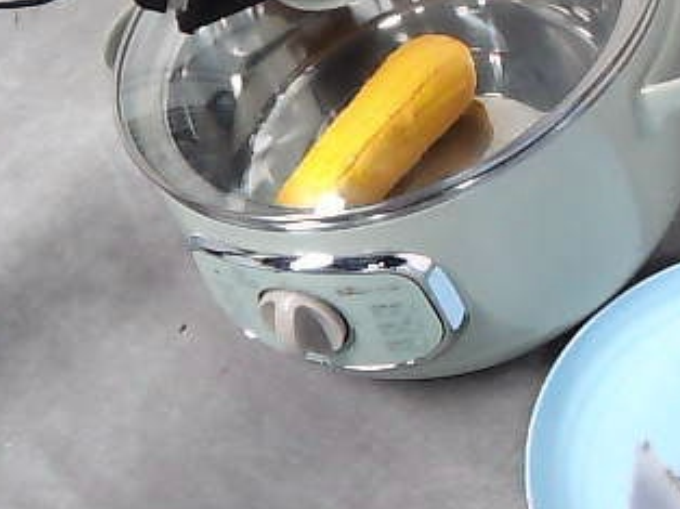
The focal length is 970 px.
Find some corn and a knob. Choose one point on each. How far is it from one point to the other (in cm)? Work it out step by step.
Corn: pixel (419, 92), depth ≈ 45.3 cm
Knob: pixel (308, 323), depth ≈ 40.0 cm
Gap across the image ≈ 11.9 cm
Depth gap = 45.3 - 40.0 = 5.3 cm
Total distance = √(gap across the image² + depth gap²) = √(11.9² + 5.3²) = 13.0 cm
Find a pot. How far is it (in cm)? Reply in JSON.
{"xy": [486, 254], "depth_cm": 37.6}
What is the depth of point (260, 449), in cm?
47.9
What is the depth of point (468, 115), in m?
0.489
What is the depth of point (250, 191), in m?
0.500
